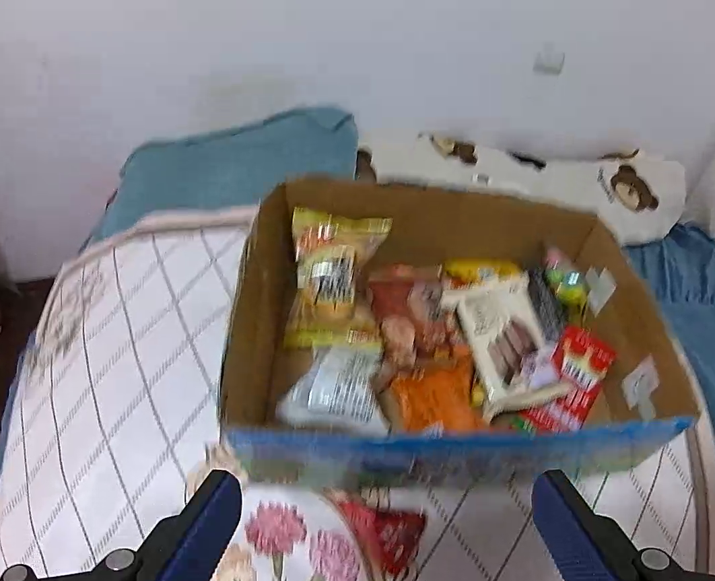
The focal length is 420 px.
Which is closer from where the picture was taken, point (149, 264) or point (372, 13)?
point (149, 264)

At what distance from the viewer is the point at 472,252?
1.368ft

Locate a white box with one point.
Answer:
[500,332]

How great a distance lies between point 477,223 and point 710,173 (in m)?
1.251

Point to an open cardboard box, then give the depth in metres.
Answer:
(436, 204), 0.381 metres

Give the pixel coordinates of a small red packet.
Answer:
(389, 531)

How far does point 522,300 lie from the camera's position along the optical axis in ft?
1.079

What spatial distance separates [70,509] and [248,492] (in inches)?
6.82

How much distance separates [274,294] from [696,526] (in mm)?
474

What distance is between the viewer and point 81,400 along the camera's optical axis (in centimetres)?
32.5

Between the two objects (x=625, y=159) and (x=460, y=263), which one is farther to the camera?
(x=625, y=159)

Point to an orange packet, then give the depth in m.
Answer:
(436, 400), 0.307 m

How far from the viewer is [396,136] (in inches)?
43.37

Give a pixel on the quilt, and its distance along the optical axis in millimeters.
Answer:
(113, 373), 345 millimeters

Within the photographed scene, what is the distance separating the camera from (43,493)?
26.6cm

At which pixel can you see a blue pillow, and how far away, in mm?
[248, 164], 1052 mm

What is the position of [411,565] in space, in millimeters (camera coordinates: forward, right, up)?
(258, 38, -203)

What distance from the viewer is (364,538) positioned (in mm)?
270

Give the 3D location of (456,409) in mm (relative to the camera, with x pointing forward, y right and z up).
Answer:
(297, 75, -89)

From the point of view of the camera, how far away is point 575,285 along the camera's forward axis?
1.218ft

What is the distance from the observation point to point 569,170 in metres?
1.048

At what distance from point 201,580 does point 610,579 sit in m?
0.089

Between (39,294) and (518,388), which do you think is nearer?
(518,388)
